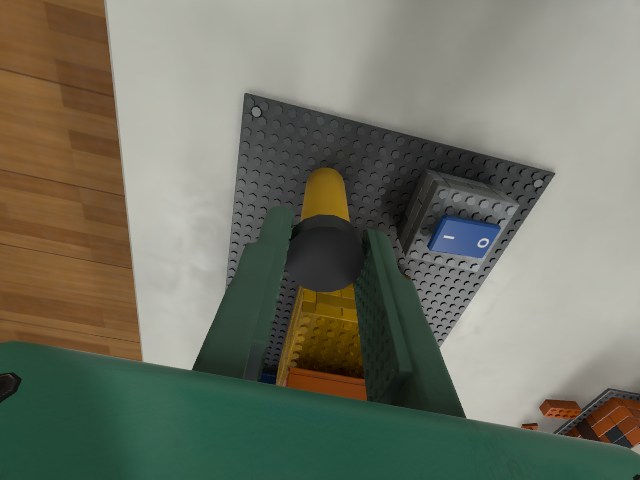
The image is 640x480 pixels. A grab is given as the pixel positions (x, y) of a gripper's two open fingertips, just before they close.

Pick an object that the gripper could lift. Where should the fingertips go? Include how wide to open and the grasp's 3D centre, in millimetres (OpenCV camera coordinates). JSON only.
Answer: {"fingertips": [[422, 263], [482, 161]], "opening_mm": 75, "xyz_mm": [82, -14, 191]}

